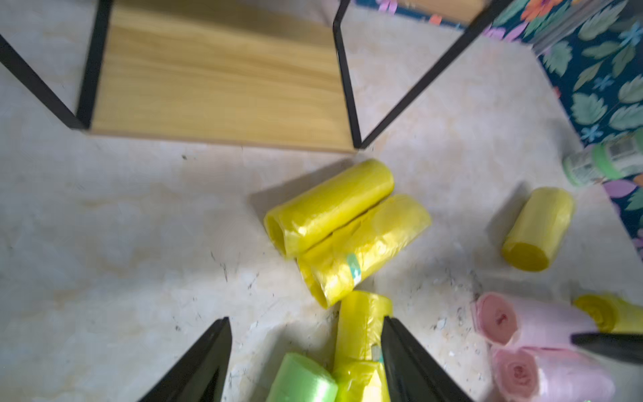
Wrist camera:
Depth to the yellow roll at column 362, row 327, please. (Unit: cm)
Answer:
The yellow roll at column 362, row 327 sits about 19.0 centimeters away.
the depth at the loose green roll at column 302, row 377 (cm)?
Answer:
Close to 16.7 centimeters.
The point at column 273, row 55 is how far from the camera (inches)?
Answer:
Depth: 11.8 inches.
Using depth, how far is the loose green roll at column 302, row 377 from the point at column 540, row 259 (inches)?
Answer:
approx 13.7 inches
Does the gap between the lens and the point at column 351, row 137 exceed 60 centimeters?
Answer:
No.
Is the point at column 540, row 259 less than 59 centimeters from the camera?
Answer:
Yes.
